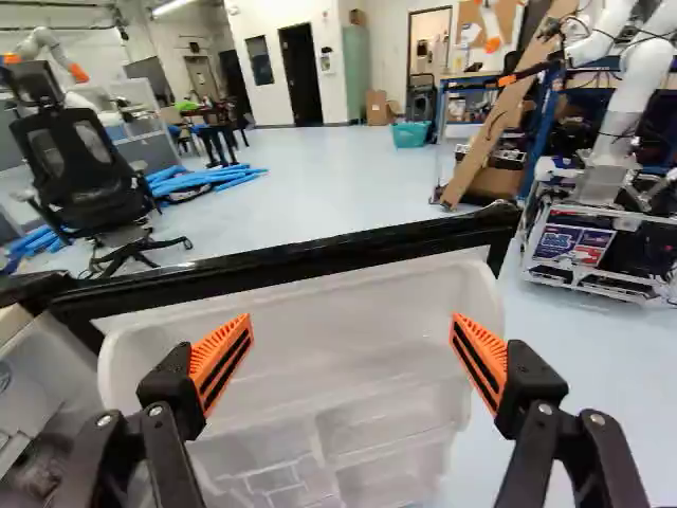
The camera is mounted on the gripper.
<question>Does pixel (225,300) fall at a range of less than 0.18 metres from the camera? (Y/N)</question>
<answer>N</answer>
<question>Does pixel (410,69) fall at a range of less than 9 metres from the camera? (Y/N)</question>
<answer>Y</answer>
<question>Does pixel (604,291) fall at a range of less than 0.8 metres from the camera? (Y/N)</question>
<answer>N</answer>
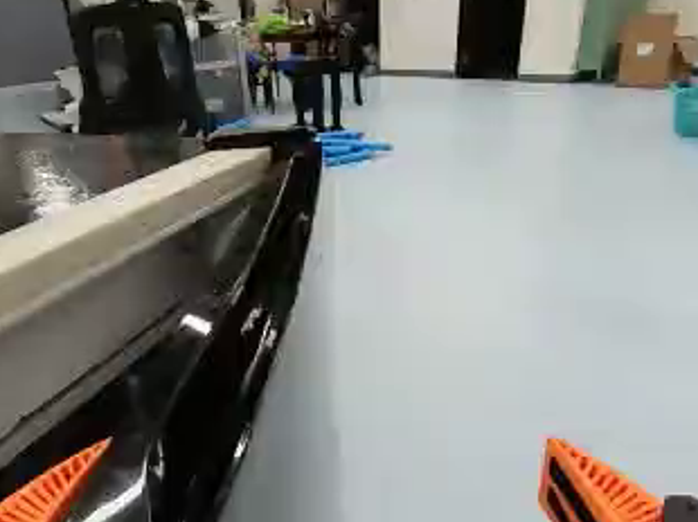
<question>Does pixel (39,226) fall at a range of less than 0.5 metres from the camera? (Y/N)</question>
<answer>Y</answer>
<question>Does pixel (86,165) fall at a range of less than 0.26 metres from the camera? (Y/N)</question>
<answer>N</answer>
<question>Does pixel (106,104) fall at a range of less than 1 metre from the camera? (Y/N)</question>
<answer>N</answer>
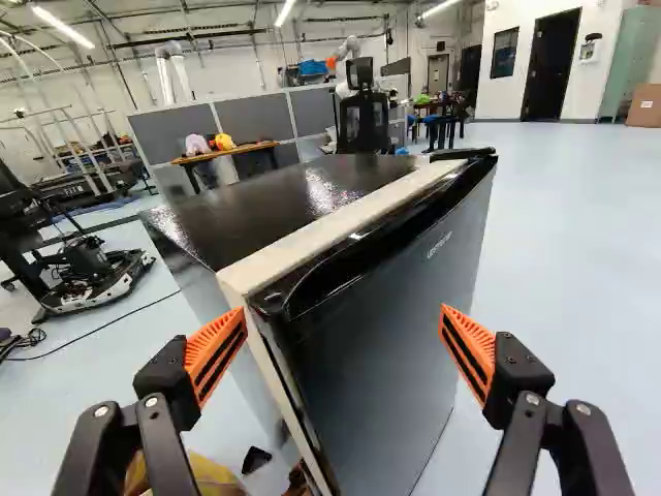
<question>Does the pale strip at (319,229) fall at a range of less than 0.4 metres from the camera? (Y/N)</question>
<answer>Y</answer>
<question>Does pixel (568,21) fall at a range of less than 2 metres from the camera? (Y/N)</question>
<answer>N</answer>
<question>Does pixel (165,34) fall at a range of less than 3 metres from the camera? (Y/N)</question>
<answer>N</answer>
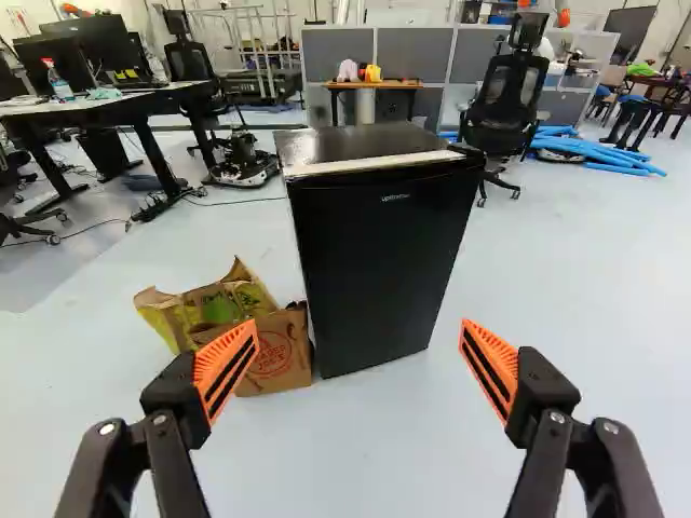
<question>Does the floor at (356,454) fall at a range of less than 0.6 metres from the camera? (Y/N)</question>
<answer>N</answer>
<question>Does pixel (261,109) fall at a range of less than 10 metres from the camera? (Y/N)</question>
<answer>Y</answer>
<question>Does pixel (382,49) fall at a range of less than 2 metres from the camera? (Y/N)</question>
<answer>N</answer>
